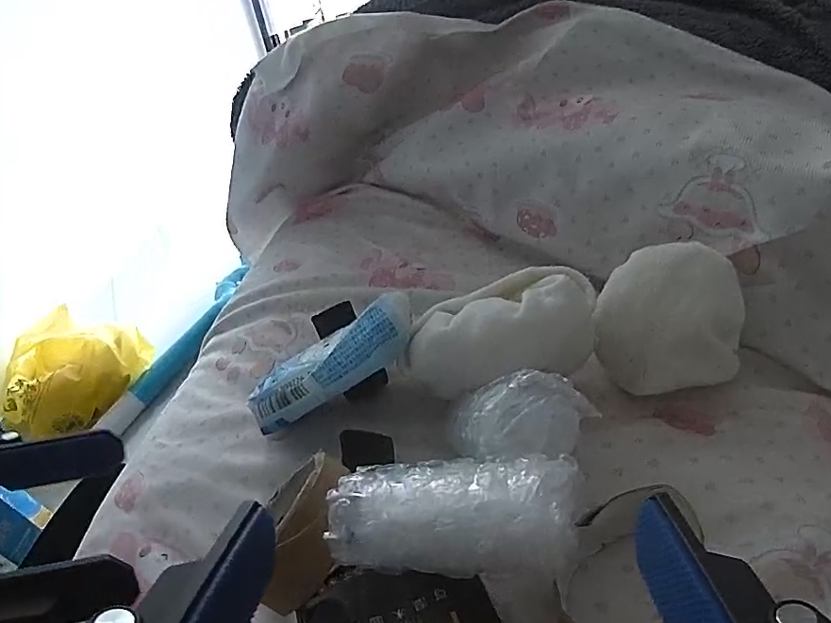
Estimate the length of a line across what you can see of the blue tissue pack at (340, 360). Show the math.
Real size ~ 7.4 cm
Opposite edges: (255, 417), (412, 314)
Apparent size = sqrt((412 - 255)**2 + (417 - 314)**2) = 188 px
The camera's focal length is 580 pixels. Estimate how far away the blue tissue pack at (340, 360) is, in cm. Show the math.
Distance = focal length * real size / apparent size = 580 * 7.4 / 188 = 22.8 cm
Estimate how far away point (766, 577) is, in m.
0.155
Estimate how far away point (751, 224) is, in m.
0.224
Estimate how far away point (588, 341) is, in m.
0.205
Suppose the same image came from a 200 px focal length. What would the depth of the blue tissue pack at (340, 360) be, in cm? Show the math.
Distance = focal length * real size / apparent size = 200 * 7.4 / 188 = 7.9 cm
